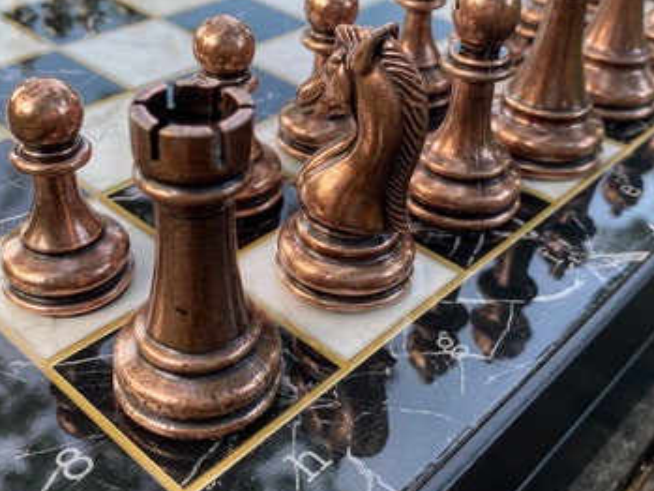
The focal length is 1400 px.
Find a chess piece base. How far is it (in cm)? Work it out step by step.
Pixel: (197, 381)
Endpoints: (113, 386), (280, 375)
Size in the image = √((280 − 113)² + (386 − 375)²) = 167 px
Real size ≈ 2.9 cm
Distance from the camera = focal length × real size ÷ size in the image = 1400 × 2.9 ÷ 167 = 24.3 cm
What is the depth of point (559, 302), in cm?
28.2
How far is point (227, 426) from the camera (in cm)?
24.6
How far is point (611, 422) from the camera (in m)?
0.30
